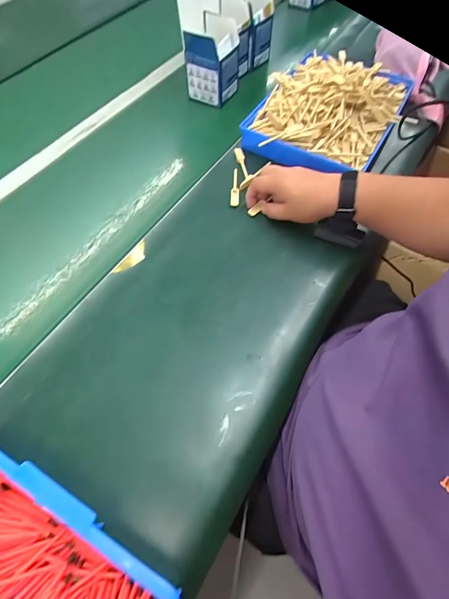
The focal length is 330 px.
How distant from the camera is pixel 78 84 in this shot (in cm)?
122.6

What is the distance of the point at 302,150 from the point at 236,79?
0.315 metres

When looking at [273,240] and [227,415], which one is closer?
[227,415]

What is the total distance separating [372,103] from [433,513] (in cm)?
63.3

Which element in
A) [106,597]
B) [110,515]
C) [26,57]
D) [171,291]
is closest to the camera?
[106,597]

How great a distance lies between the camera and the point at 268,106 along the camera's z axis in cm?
62.0

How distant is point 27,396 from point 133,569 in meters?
0.224

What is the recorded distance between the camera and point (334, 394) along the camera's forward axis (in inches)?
13.73

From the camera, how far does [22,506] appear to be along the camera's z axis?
31.6cm

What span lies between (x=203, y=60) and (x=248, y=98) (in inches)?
11.49

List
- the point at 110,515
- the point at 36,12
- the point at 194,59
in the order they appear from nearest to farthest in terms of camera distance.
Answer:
the point at 110,515
the point at 194,59
the point at 36,12

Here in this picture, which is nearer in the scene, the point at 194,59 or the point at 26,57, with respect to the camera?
the point at 194,59

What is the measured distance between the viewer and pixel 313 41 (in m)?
1.101

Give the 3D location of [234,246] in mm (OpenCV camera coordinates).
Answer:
(15, -84, 522)

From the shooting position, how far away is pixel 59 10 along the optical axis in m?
0.878

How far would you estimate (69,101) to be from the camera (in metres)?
1.284

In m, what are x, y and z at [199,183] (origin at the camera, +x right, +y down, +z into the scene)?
(-0.043, -0.203, 0.576)

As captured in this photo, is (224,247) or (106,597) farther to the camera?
(224,247)

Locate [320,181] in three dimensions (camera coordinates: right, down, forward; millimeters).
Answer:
(138, -170, 474)

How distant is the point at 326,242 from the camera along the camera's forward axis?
1.641ft

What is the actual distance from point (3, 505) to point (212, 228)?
421 millimetres

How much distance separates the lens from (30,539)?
306mm

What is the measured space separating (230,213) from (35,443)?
40.8 centimetres
